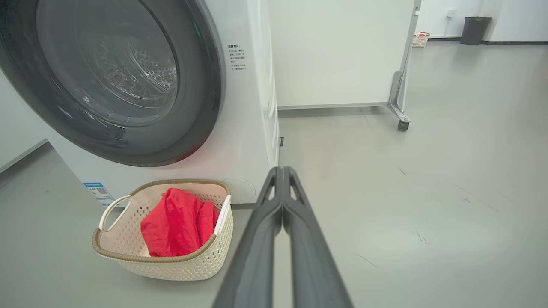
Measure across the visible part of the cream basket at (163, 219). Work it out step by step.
Physical size ≈ 26.7 cm
Endpoints: (163, 180), (163, 279)
Apparent size = 279 - 180 = 99 px
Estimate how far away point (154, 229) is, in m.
0.486
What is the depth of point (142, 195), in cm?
59.8
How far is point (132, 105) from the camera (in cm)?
51.4
